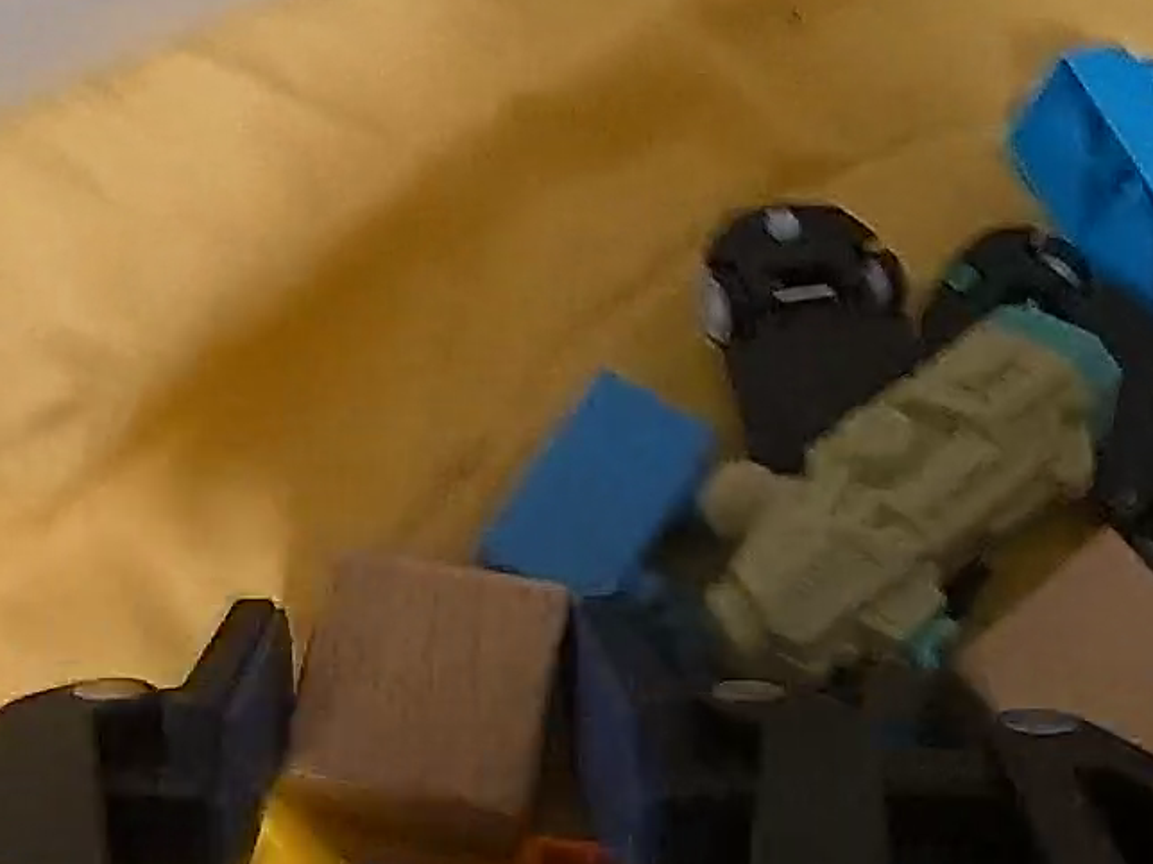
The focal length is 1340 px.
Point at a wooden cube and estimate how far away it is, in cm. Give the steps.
Position in the image: (430, 664)
Endpoints: (401, 822), (450, 565)
Span in the image = sqrt((450 - 401)^2 + (822 - 565)^2) = 262 px
True span: about 2.9 cm
Distance = focal length * true span / span in the image = 1340 * 2.9 / 262 = 14.8 cm
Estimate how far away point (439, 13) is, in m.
0.230
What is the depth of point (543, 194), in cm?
20.0
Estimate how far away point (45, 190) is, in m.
0.215
